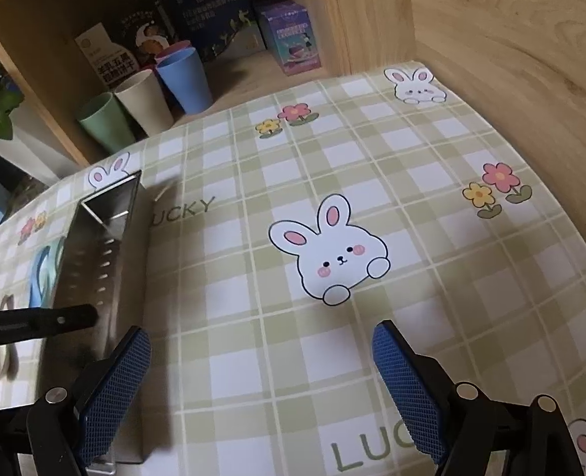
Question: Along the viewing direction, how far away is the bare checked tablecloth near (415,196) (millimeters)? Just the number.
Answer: 254

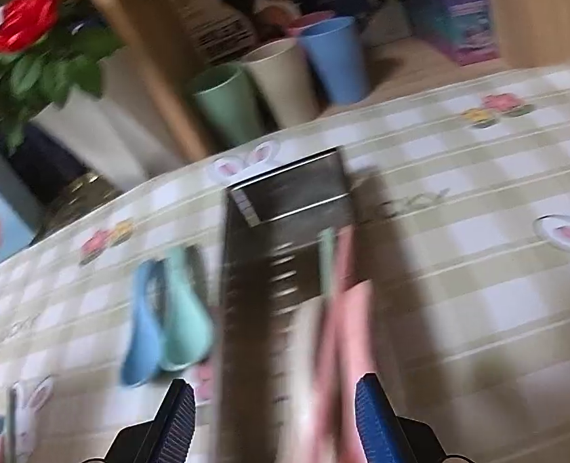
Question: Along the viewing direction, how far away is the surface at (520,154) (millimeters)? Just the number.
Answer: 302

